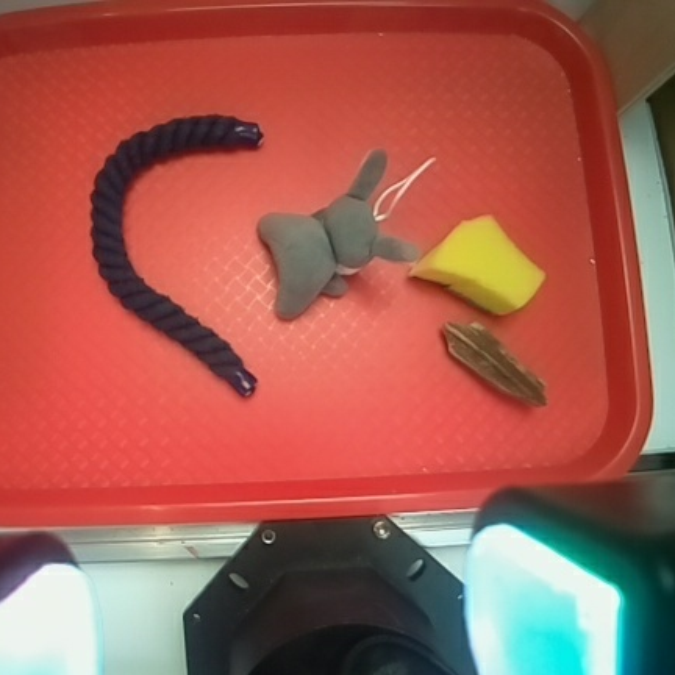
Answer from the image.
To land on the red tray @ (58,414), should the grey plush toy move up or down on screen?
Down.

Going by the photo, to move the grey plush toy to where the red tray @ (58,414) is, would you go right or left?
Left.

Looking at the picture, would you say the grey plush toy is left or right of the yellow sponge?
Left.

